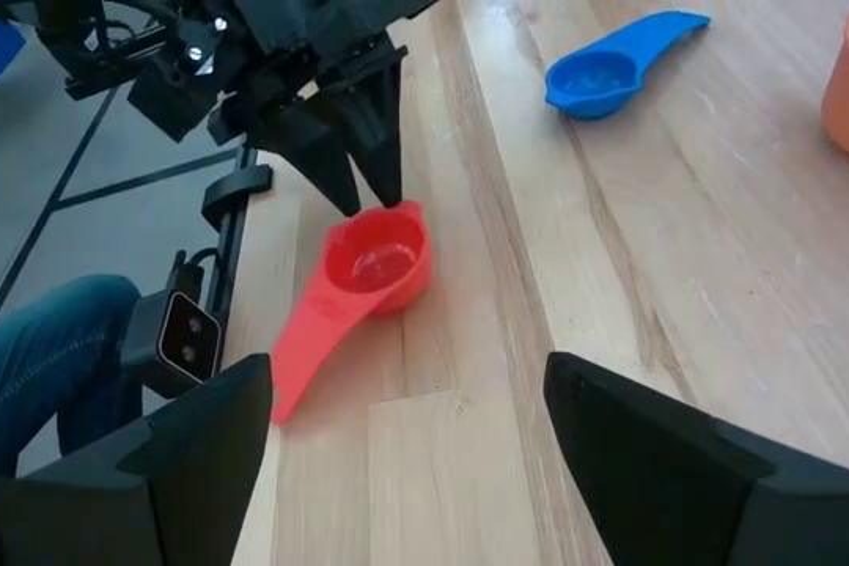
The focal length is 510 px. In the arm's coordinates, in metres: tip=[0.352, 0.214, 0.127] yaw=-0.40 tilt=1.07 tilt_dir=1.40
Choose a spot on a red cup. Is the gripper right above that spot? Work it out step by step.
Red cup: at (371, 277)
Going straight down, the gripper lands at: (507, 516)
Error right in the image ≈ -0.050 m
Error up in the image ≈ 0.126 m
Image right, in the arm's axes = (cos(yaw), sin(yaw)) = (cos(-0.40), sin(-0.40)) = (0.921, -0.389)
Image up, in the arm's axes = (-sin(yaw), cos(yaw)) = (0.389, 0.921)
Move = error right × image right + error up × image up = -0.050 × (0.921, -0.389) + 0.126 × (0.389, 0.921) = (0.003, 0.135) m
New position = tip + move = (0.352, 0.214) + (0.003, 0.135) = (0.355, 0.349) m
Length of the move = √(0.003² + 0.135²) = 0.135 m
Lined up (within 0.02 m)? 0.135 ≥ 0.02, so no
